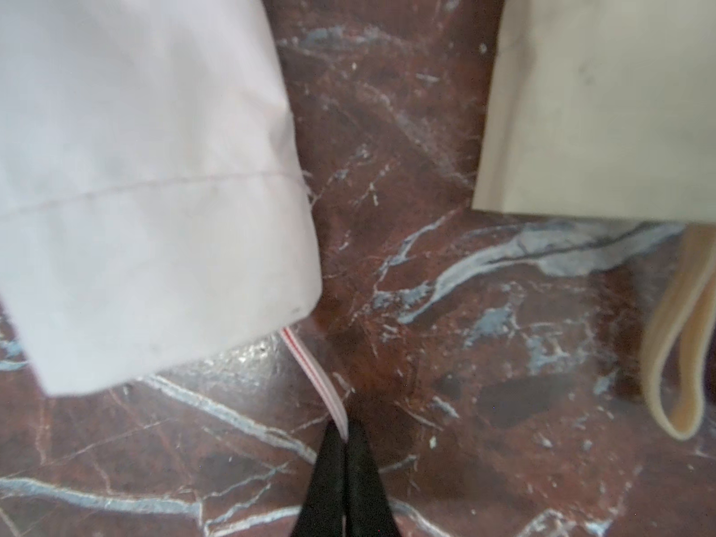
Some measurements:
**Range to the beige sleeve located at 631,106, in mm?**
53 millimetres.

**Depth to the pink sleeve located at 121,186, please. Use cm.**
About 5 centimetres from the camera.

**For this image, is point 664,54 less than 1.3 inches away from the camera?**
no

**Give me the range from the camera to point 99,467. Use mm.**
Roughly 100 millimetres from the viewpoint.

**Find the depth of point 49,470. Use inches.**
That's 4 inches.

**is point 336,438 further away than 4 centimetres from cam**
yes

